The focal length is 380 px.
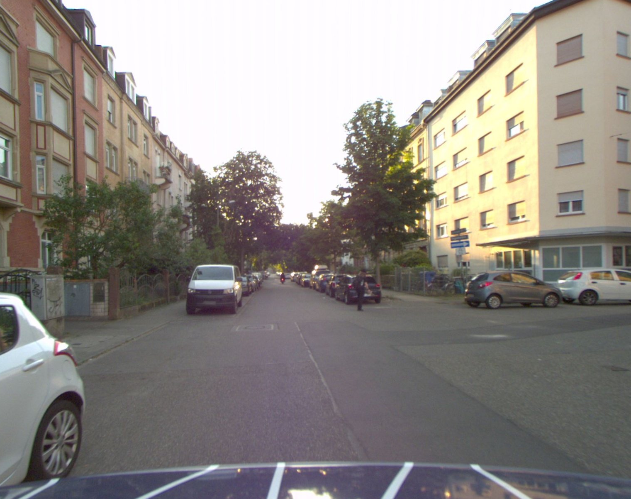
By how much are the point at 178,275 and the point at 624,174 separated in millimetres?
25907

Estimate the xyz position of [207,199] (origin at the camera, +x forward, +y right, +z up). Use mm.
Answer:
(41041, -12075, 5446)

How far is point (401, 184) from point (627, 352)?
13.2m

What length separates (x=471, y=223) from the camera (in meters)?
31.3

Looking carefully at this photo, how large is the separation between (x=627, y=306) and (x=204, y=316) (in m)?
17.4

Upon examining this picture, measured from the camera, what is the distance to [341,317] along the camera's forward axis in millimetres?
13522

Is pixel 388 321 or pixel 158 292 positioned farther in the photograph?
pixel 158 292

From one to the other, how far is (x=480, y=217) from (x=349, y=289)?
18.7m

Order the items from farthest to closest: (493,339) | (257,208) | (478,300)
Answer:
(257,208) > (478,300) > (493,339)

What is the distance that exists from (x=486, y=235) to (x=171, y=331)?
25000 mm

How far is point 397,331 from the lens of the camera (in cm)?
1010

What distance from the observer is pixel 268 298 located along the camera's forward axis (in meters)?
24.0

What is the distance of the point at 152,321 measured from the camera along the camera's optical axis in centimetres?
1251

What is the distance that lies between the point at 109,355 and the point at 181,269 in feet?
51.3

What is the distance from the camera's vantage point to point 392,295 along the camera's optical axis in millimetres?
24750

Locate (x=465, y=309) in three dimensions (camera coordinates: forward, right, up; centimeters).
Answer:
(1627, 615, -256)

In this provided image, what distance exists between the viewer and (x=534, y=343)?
8.82 meters

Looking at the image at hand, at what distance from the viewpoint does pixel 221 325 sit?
12.1 m

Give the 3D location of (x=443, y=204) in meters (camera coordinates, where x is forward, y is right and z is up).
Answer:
(38.94, 12.30, 4.30)

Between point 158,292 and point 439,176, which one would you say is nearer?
point 158,292

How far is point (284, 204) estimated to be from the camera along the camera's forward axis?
39978 millimetres

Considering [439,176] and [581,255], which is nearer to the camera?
[581,255]

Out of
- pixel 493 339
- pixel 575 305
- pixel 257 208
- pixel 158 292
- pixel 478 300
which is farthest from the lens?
pixel 257 208
